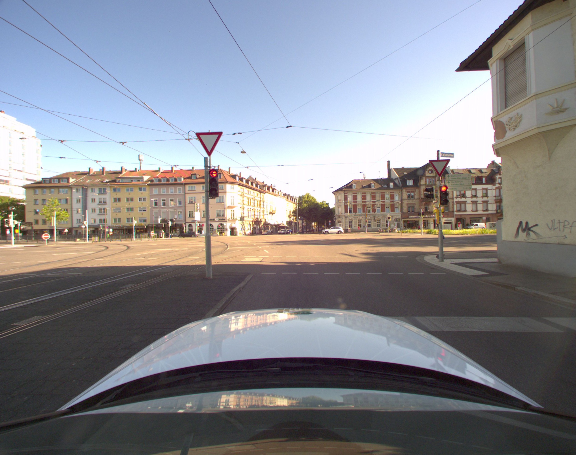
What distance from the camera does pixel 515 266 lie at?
7.03 m

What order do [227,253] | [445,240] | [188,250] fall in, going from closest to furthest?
[227,253] → [188,250] → [445,240]

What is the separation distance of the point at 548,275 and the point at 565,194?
222 centimetres

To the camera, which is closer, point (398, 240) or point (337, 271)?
point (337, 271)

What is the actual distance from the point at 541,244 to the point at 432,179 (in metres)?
59.8

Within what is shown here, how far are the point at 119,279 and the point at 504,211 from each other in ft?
41.6

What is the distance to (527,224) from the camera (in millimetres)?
6717

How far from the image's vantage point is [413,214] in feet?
188

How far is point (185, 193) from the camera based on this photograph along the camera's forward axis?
5833 cm

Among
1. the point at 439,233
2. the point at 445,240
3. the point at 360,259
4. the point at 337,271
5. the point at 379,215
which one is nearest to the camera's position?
the point at 337,271

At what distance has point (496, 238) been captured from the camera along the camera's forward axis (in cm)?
773

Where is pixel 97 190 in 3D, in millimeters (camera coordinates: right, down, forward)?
(-53015, -9513, 58555)

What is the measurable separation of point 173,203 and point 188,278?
59.9m

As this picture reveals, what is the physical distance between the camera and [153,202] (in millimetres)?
58722

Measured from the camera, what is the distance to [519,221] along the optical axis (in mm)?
7000

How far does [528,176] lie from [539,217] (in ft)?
4.24

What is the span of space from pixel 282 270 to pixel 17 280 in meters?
8.13

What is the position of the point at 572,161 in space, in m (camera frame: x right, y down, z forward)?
(7.32, -1.66, 5.63)

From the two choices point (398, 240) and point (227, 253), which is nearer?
point (227, 253)

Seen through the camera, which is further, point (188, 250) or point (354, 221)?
point (354, 221)

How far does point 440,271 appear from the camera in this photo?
721 cm

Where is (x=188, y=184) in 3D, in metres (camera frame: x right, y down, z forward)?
(-27.86, -11.17, 58.20)

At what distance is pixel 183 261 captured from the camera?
31.6ft
